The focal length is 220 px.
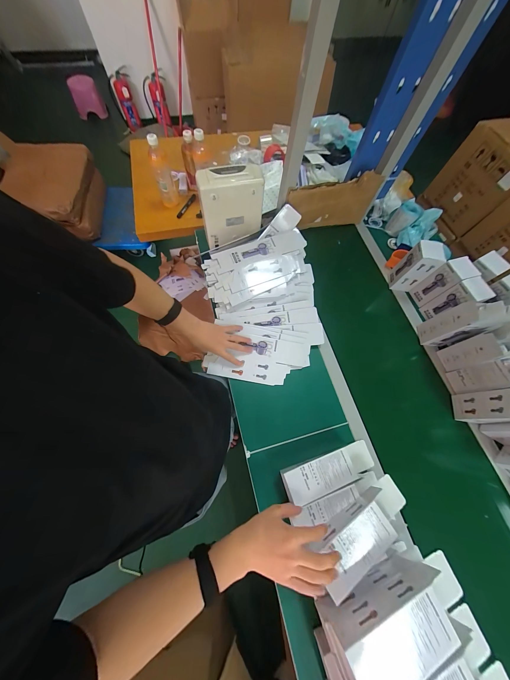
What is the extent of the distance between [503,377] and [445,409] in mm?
197

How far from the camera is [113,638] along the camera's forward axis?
0.895 ft

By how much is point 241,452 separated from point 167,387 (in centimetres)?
100.8

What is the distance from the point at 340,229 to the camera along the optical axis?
0.887 meters

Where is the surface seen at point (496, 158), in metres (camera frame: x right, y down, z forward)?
(1.079, -0.810, 0.978)

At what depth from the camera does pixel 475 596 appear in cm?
89.5

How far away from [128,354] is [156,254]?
5.508ft

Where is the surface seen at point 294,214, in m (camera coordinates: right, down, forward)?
(0.132, -0.422, 0.734)

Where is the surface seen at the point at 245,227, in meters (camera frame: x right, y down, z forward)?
(-0.031, -0.385, 0.749)

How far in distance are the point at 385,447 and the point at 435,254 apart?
0.631m

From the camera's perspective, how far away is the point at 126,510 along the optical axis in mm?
255

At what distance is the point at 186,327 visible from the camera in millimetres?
546

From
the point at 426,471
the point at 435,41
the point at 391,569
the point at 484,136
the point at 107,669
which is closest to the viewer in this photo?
the point at 107,669

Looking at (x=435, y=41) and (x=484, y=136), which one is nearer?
(x=435, y=41)

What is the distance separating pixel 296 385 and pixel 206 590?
0.448m

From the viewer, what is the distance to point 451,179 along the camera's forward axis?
3.842 feet

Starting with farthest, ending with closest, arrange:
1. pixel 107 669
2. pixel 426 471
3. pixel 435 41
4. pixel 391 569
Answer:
1. pixel 426 471
2. pixel 435 41
3. pixel 391 569
4. pixel 107 669

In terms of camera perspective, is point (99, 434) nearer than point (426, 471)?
Yes

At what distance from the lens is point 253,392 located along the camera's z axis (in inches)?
25.13

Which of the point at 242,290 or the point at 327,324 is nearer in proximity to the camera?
the point at 242,290

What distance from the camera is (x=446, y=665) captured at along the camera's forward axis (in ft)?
1.019

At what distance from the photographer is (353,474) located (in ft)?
1.664

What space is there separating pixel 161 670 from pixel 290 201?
1549 millimetres
